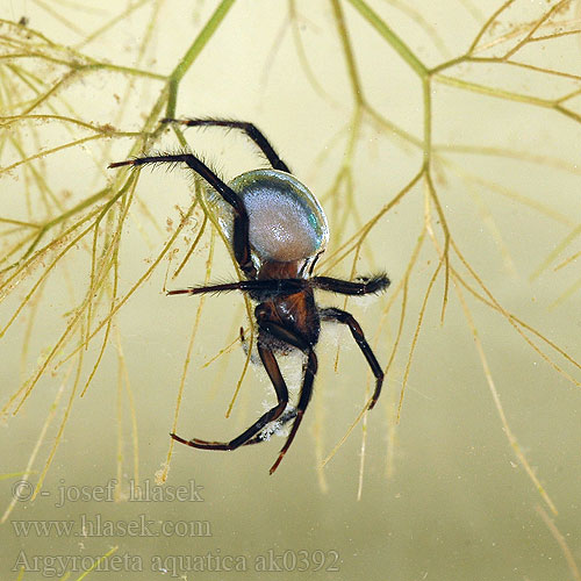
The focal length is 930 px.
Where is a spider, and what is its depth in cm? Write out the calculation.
Position in the image: (277, 275)
Opposite edges: (238, 122), (277, 467)
Size in pixels = √((277 - 238)² + (467 - 122)²) = 347 px
Physical size ≈ 2.3 cm
Depth = focal length · physical size / size in pixels = 930 · 2.3 / 347 = 6.2 cm
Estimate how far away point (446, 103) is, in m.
0.08
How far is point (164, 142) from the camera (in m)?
0.06
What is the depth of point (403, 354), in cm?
7.4
